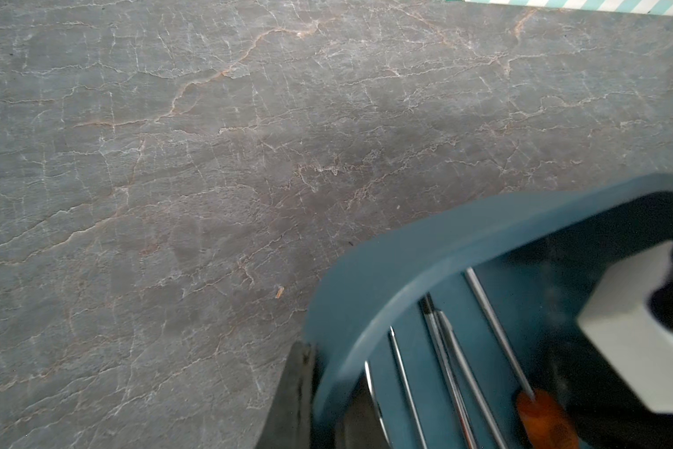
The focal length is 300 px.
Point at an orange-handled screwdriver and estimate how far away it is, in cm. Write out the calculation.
Location: (551, 431)
Edge pixels: (529, 440), (572, 422)
Apparent span = √((572 - 529)² + (440 - 422)²) = 47 px
Real span ≈ 2.5 cm
Depth = focal length × real span / apparent span = 300 × 2.5 / 47 = 16.0 cm
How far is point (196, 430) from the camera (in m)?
0.18
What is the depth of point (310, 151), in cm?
27.6
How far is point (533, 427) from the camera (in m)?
0.16
